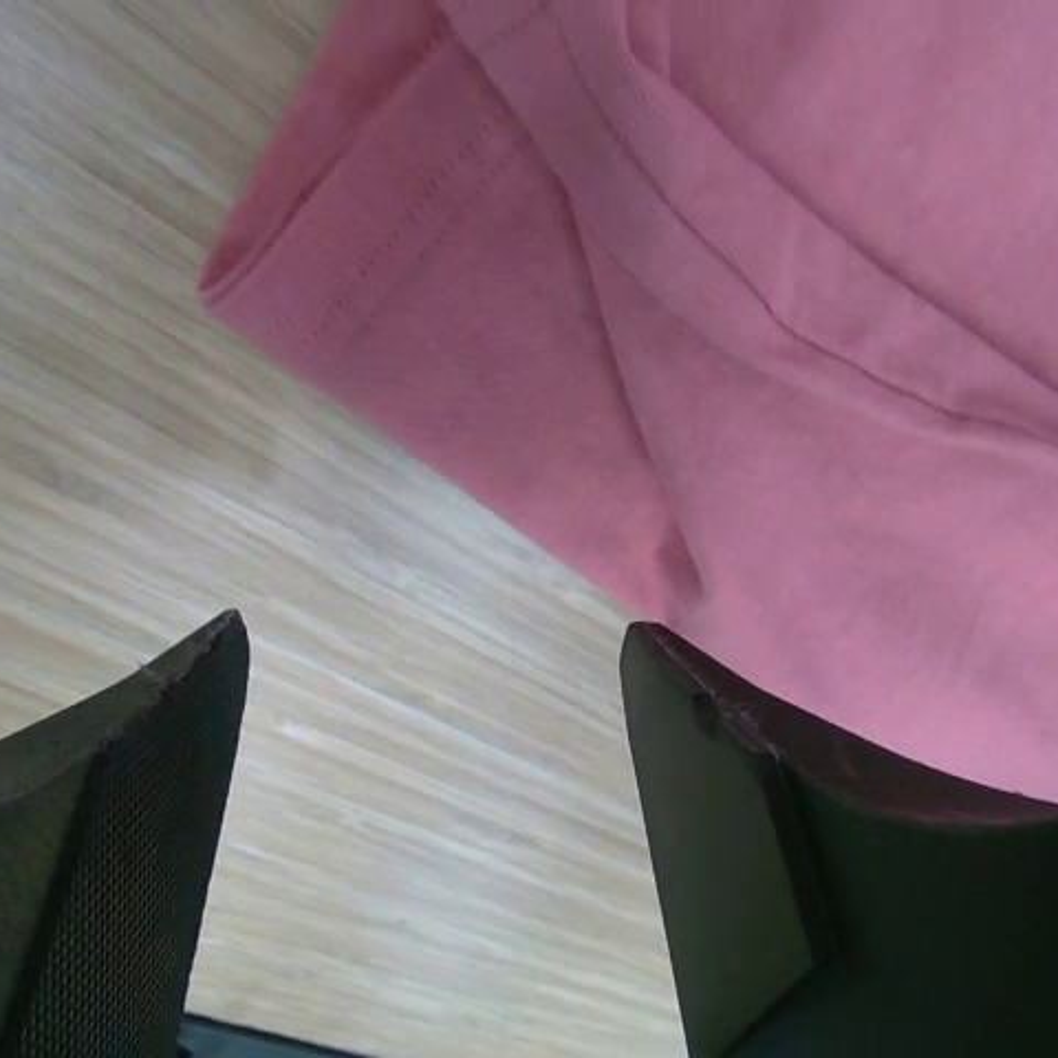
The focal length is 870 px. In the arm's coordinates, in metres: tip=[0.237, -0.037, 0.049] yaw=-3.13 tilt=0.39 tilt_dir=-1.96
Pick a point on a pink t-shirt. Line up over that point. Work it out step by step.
Pink t-shirt: at (763, 298)
Spot straight below the gripper: (412, 525)
Error right in the picture ~ 0.070 m
Error up in the picture ~ 0.047 m
Picture right, in the arm's axes = (cos(yaw), sin(yaw)) = (cos(-3.13), sin(-3.13)) = (-1.000, -0.012)
Picture up, in the arm's axes = (-sin(yaw), cos(yaw)) = (0.012, -1.000)
Move = error right * picture right + error up * picture up = 0.070 * (-1.000, -0.012) + 0.047 * (0.012, -1.000) = (-0.069, -0.048) m
New position = tip + move = (0.237, -0.037) + (-0.069, -0.048) = (0.168, -0.085) m
Distance to move = sqrt((-0.069)**2 + (-0.048)**2) = 0.084 m
Lined up already (within 0.02 m)? 0.084 >= 0.02, so no
